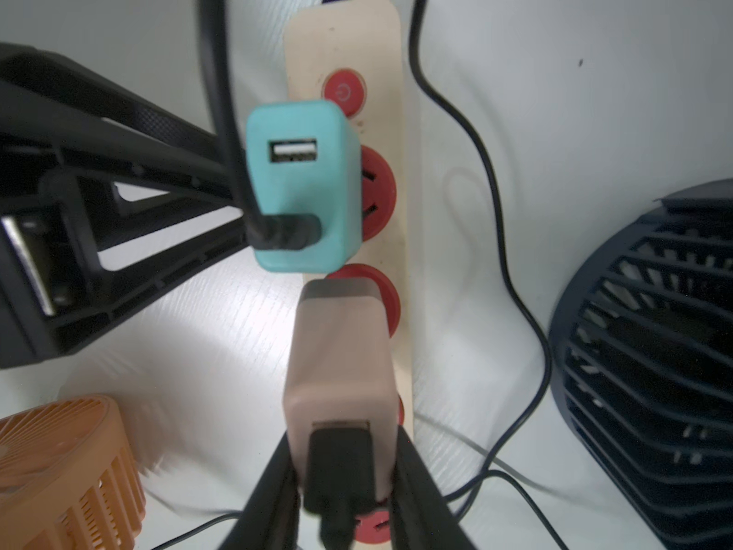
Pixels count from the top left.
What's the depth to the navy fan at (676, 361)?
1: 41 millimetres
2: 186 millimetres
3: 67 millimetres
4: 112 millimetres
4: 112 millimetres
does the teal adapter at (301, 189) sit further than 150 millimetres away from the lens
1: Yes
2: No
2: No
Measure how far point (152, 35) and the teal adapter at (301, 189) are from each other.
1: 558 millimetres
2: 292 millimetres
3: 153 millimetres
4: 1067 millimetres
3: 153 millimetres
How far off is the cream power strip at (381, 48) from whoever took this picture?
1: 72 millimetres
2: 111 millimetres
2: 111 millimetres
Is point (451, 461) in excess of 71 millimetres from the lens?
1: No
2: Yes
2: Yes
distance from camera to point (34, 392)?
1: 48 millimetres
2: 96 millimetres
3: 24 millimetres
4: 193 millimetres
4: 193 millimetres
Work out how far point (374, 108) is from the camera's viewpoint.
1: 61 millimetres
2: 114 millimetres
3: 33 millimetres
2: 114 millimetres
